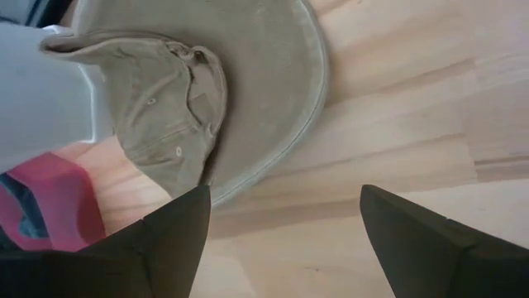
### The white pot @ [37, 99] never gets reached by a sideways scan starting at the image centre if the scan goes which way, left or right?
Right.

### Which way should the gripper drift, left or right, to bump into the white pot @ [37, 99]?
Left.

